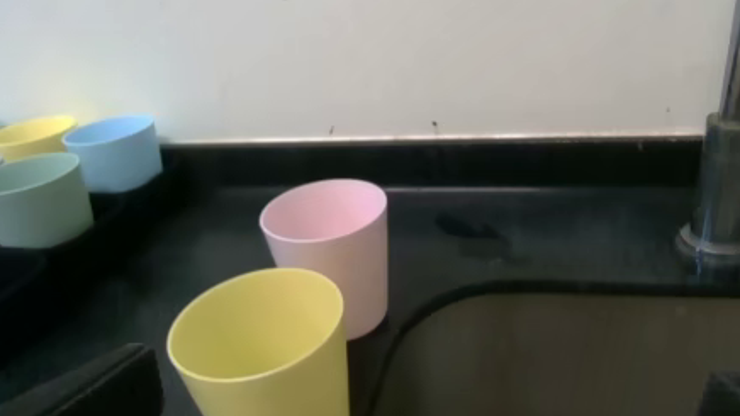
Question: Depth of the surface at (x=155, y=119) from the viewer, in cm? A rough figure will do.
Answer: It's roughly 57 centimetres from the lens.

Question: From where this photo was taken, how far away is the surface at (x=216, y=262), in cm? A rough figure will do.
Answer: Estimated at 46 centimetres.

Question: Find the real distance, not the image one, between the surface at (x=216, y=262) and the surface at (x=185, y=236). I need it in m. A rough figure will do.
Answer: The distance is about 0.06 metres.

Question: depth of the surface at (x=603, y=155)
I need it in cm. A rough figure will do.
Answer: Its depth is about 44 centimetres.

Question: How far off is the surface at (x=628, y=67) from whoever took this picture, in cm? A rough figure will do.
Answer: The camera is 42 centimetres from the surface at (x=628, y=67).

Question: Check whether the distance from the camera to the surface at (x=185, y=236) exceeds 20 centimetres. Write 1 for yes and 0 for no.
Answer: 1

